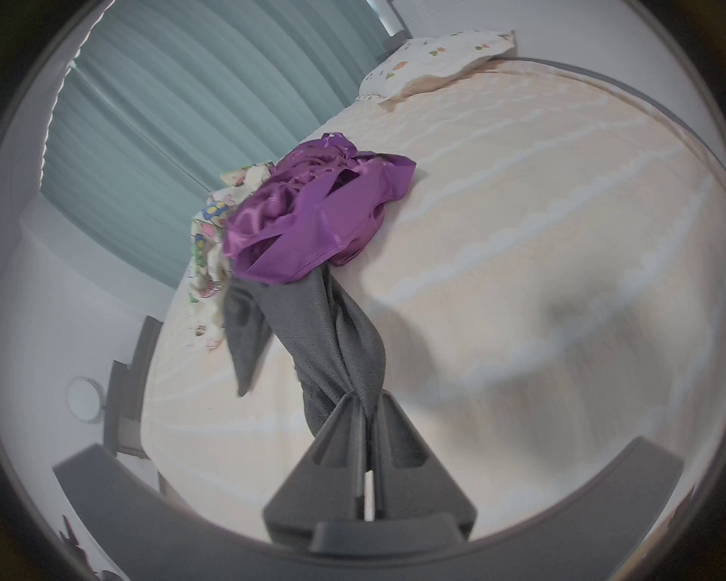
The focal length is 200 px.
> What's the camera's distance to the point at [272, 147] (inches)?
Around 45.1 in
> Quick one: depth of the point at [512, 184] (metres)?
Around 0.133 m
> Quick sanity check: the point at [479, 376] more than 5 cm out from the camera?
Yes
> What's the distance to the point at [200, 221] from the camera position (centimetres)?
Around 21.2 cm
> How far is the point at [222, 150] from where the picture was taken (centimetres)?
Around 104.8 cm
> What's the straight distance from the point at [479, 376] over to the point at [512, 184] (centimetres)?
Around 16.1 cm
